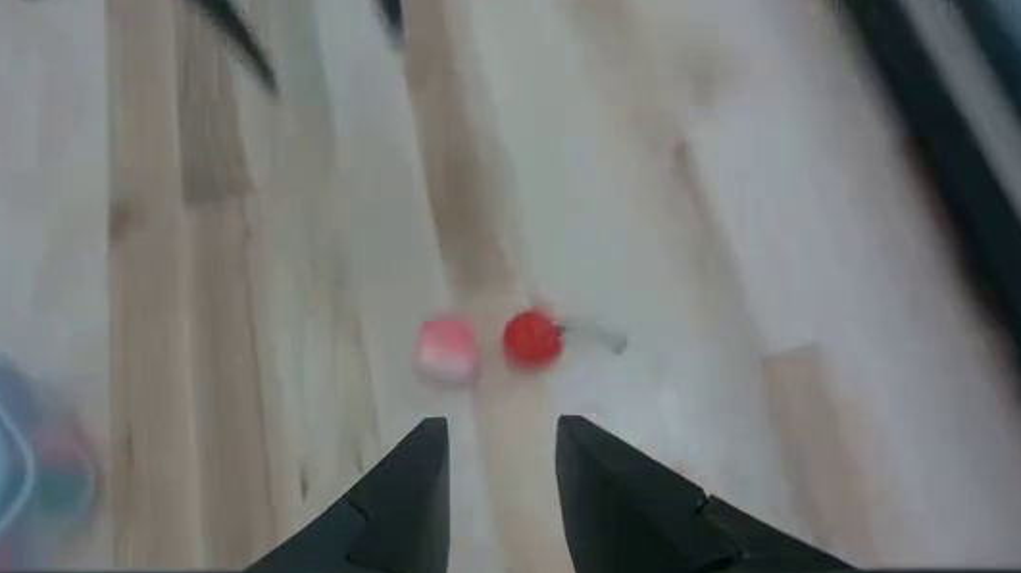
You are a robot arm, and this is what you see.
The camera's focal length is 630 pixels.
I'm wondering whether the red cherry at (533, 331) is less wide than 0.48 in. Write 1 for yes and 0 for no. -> 0
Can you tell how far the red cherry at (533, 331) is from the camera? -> about 27.4 cm
